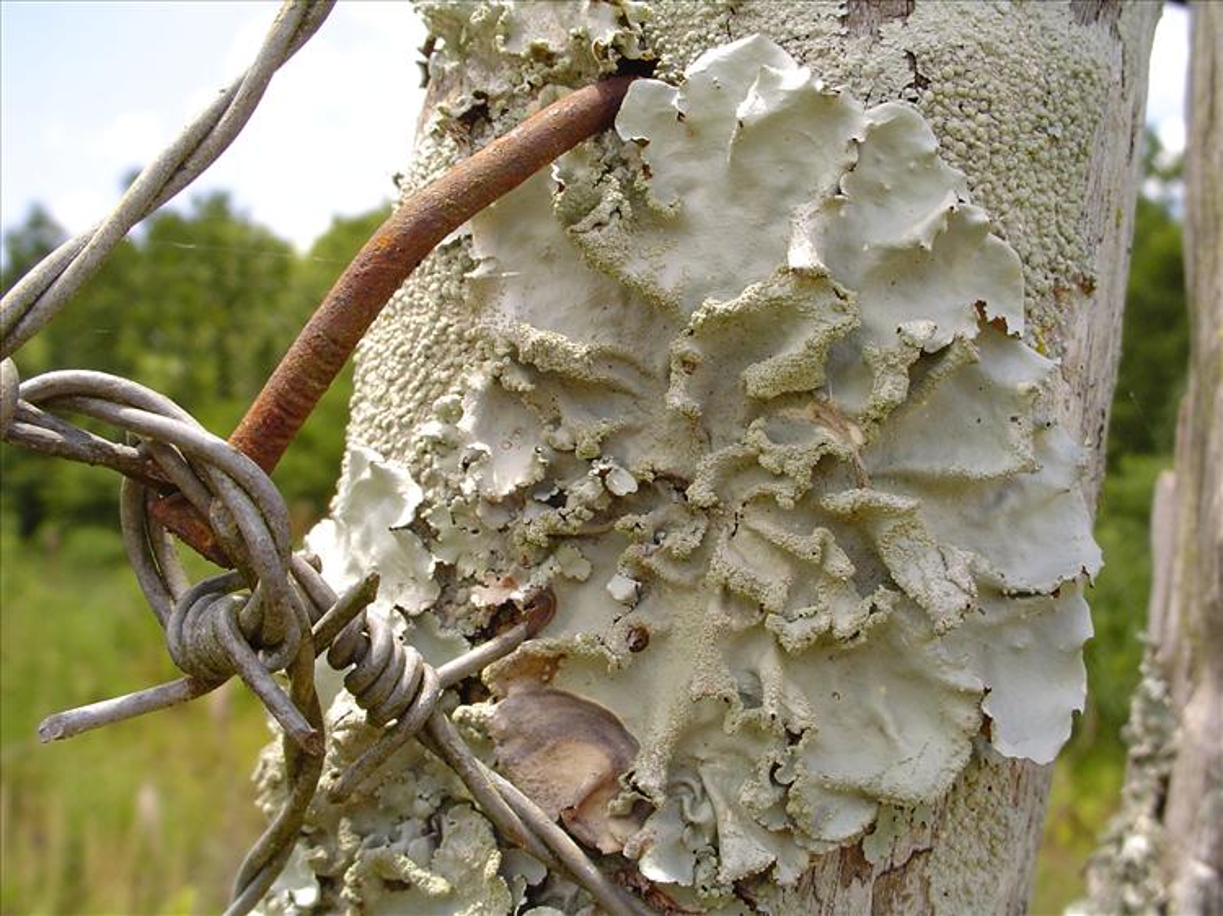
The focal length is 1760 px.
[request] Tell me the distance between the camera and the lichen rosette. Use a full sentence.
[reply] In this image, the depth of the lichen rosette is roughly 24.2 centimeters.
[request] What's the depth to the surface at 718,92? Tell me briefly.
[reply] The depth of the surface at 718,92 is 25.2 centimeters.
[request] I'd like to know the distance between the surface at 816,31 and the lichen rosette near 770,468. Use a full sentence.
[reply] The surface at 816,31 and the lichen rosette near 770,468 are 7.0 centimeters apart.
[request] What distance separates the surface at 816,31 from the camera? Tell me briefly.
[reply] The surface at 816,31 is at a depth of 26.4 centimeters.
[request] How far away does the surface at 716,339 sit from the point where this was shot? Use a full sentence.
[reply] The surface at 716,339 lies at roughly 24.8 centimeters from the camera.
[request] Judging from the image, how far is the surface at 718,92 from the surface at 434,418? Use a full sentence.
[reply] The surface at 718,92 and the surface at 434,418 are 6.5 centimeters apart.
[request] From this vantage point, how far off is the surface at 434,418? Use a full sentence.
[reply] The range from the camera to the surface at 434,418 is 26.8 centimeters.
